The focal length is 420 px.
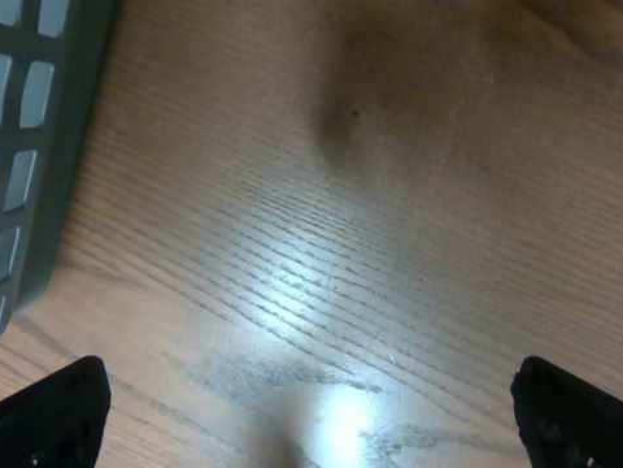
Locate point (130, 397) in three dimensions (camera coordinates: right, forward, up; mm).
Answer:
(-109, 251, -98)

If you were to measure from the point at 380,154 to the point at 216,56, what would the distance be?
0.091 metres

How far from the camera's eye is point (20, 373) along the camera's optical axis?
260mm

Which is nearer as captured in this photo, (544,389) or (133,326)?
(544,389)

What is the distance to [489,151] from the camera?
19.1 cm

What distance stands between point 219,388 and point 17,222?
0.439 ft

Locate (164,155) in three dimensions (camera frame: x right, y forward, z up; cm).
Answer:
(-7.5, 21.3, 4.0)

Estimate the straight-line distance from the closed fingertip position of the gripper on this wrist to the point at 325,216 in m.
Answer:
0.121

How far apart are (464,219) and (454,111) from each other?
4.9cm

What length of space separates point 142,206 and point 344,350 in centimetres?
13.1

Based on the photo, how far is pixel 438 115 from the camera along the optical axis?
0.190 metres

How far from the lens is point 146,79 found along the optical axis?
0.206 metres

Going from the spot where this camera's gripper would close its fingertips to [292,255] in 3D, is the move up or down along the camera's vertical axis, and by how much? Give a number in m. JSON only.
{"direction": "up", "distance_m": 0.023}

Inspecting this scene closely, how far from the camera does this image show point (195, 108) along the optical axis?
0.206 metres

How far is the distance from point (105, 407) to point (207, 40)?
0.166 meters

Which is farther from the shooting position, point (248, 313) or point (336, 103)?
point (248, 313)

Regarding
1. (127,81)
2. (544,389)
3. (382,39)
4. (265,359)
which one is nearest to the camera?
(544,389)

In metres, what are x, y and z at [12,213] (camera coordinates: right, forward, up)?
(-0.125, 0.173, 0.008)

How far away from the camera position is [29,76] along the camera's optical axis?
151 mm

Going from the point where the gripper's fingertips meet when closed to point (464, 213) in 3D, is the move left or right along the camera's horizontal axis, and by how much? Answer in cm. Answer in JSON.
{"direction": "right", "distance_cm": 7.4}

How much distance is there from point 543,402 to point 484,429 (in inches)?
6.44

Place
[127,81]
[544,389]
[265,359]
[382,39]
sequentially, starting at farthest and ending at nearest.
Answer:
1. [265,359]
2. [127,81]
3. [382,39]
4. [544,389]

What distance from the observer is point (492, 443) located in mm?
223

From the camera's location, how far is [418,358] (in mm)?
218

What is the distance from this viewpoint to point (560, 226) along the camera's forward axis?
193 millimetres

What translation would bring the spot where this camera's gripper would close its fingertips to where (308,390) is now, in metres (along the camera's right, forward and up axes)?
(0.000, 0.137, -0.052)
